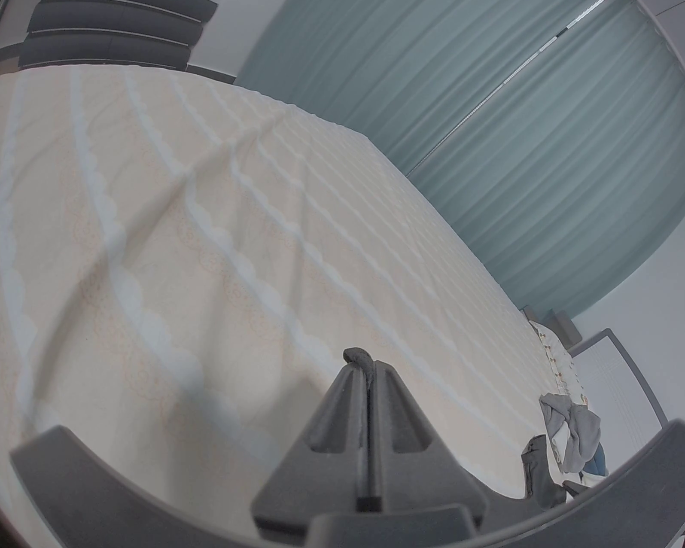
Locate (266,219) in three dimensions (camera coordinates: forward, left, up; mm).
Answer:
(211, 75, 52)

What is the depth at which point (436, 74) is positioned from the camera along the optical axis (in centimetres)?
95.6

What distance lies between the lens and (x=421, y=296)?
0.328m

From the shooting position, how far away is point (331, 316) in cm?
19.4

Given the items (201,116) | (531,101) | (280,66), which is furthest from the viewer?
(280,66)

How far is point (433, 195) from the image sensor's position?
1290 millimetres

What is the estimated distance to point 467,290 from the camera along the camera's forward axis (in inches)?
20.17

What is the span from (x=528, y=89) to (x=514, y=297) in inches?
56.37

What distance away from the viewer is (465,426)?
210mm

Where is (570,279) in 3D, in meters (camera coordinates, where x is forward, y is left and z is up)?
(1.144, -1.661, -0.088)

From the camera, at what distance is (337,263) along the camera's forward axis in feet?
0.798

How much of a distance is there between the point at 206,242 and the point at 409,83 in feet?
5.055

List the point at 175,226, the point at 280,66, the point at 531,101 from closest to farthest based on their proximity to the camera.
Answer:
the point at 175,226 → the point at 531,101 → the point at 280,66

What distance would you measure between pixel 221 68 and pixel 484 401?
8.804 ft

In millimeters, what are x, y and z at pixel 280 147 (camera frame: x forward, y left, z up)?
(322, 105, 200)

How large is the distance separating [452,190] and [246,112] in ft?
4.186

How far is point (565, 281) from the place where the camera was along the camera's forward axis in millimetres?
1165

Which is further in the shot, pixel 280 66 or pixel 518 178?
pixel 280 66

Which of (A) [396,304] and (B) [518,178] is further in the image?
(B) [518,178]

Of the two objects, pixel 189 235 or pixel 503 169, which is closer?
pixel 189 235

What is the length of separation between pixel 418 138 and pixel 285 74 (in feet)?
3.999

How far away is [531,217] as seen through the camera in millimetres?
1096

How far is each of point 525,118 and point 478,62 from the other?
1.479 feet
